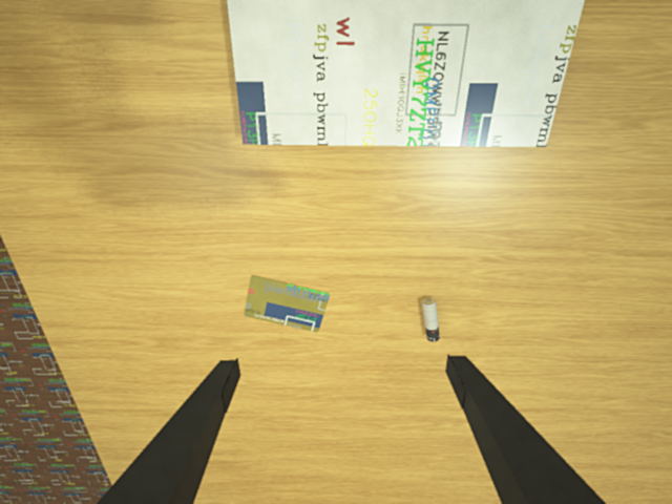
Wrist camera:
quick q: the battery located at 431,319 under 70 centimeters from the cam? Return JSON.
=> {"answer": true}
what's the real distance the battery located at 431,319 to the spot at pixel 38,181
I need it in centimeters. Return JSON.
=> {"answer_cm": 40.4}
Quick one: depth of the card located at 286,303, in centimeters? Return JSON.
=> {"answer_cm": 34.5}
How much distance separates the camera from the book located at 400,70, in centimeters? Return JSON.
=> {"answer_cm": 23.4}
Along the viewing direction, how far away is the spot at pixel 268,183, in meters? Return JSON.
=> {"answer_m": 0.292}
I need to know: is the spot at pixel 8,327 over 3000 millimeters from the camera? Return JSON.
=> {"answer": false}
